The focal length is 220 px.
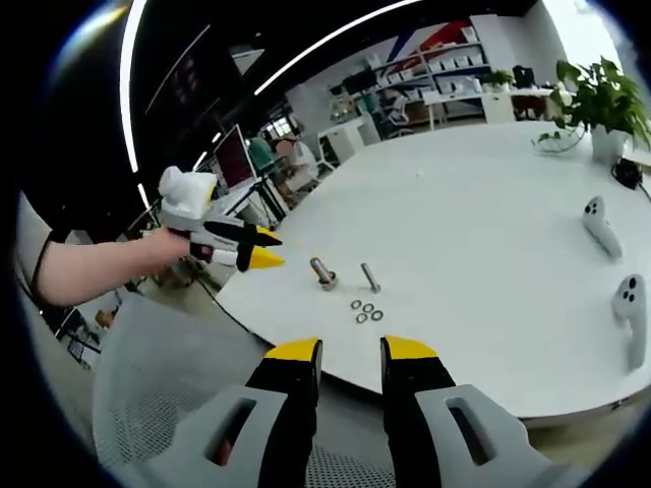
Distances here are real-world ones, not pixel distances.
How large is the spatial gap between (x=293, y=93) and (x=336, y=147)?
107.81 inches

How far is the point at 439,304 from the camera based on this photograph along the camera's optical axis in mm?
275

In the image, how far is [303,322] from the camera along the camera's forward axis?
362 millimetres

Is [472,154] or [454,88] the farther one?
[454,88]

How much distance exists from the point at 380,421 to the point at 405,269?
9.67 inches

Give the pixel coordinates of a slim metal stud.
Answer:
(369, 277)

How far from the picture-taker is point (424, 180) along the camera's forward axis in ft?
1.901

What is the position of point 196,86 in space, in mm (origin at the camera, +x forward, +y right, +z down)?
(2315, -2535, -2735)

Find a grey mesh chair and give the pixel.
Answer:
(153, 376)

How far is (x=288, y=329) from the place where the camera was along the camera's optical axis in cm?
36.1

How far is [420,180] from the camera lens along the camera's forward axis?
0.587m

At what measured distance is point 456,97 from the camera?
2076 mm

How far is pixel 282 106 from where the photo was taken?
4.740 metres

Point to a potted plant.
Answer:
[600,97]

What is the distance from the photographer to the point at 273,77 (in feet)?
12.182

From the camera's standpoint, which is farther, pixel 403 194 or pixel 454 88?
pixel 454 88

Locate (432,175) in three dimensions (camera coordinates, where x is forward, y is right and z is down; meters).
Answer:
(0.581, 0.270, -0.205)

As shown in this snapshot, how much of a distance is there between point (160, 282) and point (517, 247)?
17.835 feet

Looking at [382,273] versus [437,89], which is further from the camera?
[437,89]

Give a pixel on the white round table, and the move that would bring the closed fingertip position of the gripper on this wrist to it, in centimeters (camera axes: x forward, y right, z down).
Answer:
(478,224), offset (22.7, 25.2, -9.3)

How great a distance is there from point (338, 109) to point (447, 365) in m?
5.321
